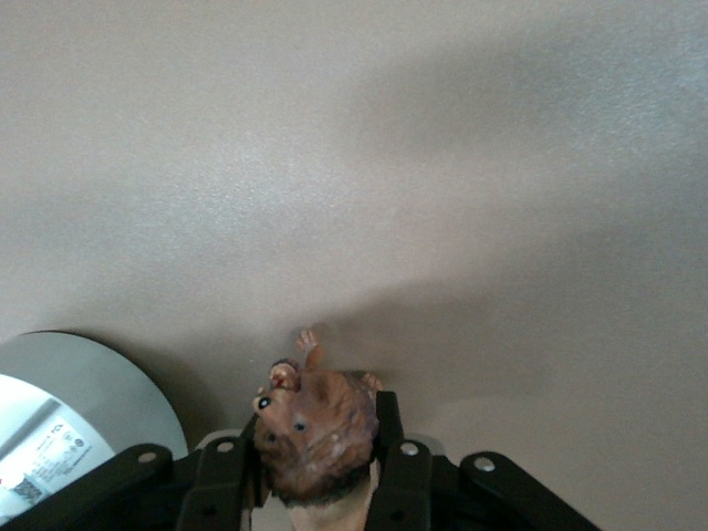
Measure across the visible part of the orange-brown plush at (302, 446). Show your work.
True span: about 3.8 cm
Opposite edges: (272, 488), (354, 376)
Apparent span = sqrt((354 - 272)^2 + (488 - 376)^2) = 139 px
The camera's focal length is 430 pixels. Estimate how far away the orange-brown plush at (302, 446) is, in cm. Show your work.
Distance from the camera = focal length * true span / apparent span = 430 * 3.8 / 139 = 11.8 cm
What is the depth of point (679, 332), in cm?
15.8
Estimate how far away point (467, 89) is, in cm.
14.7
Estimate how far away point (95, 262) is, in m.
0.181
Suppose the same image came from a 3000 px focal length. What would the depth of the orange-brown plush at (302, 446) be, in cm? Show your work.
Distance from the camera = focal length * true span / apparent span = 3000 * 3.8 / 139 = 82.0 cm
